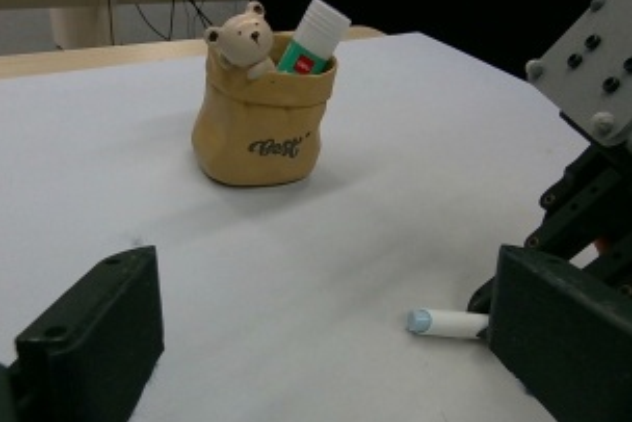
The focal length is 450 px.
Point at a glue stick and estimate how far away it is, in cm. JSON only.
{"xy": [323, 25], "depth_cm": 25.1}
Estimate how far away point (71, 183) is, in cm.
26.4
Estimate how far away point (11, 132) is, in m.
0.293
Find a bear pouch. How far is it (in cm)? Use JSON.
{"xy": [256, 140], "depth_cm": 26.1}
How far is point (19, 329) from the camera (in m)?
0.186
